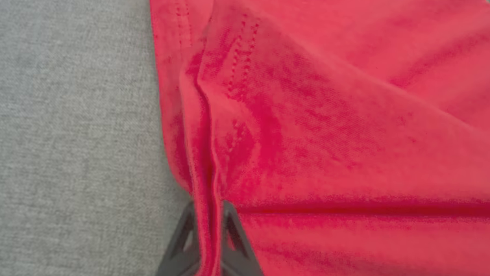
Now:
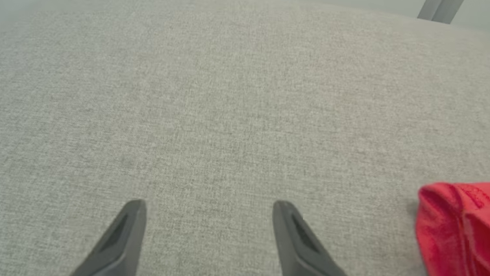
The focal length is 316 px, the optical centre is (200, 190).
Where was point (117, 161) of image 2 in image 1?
[13, 60]
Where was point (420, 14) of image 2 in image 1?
out of view
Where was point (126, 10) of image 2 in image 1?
out of view
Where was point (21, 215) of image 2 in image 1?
out of view
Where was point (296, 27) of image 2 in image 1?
out of view
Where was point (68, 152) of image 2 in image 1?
out of view
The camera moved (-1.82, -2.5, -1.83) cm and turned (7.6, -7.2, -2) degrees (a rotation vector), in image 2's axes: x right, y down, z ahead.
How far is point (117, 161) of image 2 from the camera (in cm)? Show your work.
Match in image 1: (13, 60)
Lens distortion: small
Corrected for the turn = (13, 60) rotated by (-7.6, 7.2, 2) degrees = (73, 108)
Shift in y = 108 - 161 = -53 px
Pixels from centre = 108 - 190 = -82 px
Depth = (focal length · move down - pixels from centre · move ahead) / shift = (316 · (-2.5) - (-82) · (-1.83)) / (-53) = (-790 - 150.06) / (-53) = -940.06 / (-53) = 17.7 cm
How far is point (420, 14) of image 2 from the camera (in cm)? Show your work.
Match in image 1: out of view, so can't triangulate
Estimated depth ≈ 62.0 cm
